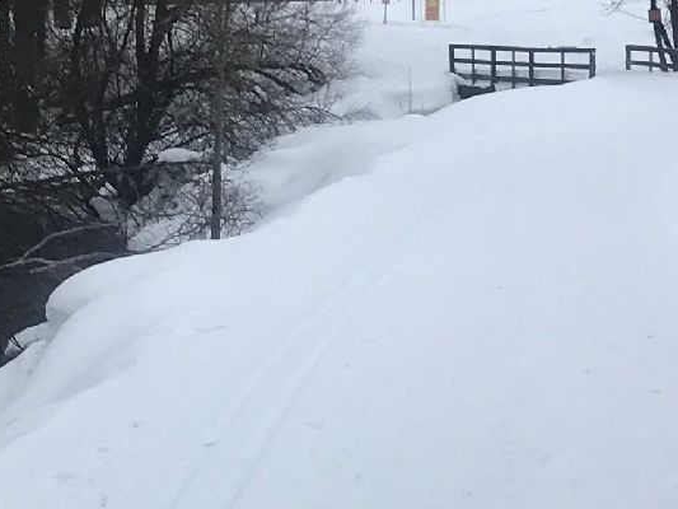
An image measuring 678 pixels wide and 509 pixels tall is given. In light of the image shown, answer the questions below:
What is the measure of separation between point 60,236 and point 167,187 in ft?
18.6

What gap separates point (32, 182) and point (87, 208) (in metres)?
3.19

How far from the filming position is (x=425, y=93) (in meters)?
47.7

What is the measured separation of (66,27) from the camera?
27.3 metres

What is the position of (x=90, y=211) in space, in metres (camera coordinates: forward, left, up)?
(26.75, 3.42, 0.60)

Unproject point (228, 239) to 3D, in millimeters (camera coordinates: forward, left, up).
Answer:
(15387, 881, 119)

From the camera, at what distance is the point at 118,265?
1400 centimetres

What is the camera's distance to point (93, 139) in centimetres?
2792

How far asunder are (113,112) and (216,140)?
8.53 meters

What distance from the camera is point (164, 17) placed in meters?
28.8

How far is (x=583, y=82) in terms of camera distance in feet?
126

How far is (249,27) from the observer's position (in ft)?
102

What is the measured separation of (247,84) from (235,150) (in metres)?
1.25

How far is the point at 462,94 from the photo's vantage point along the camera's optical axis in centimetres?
4765

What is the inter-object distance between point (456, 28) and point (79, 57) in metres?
41.6

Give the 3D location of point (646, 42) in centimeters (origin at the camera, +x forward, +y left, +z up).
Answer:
(6718, -1116, 772)

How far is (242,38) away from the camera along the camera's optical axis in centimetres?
2971
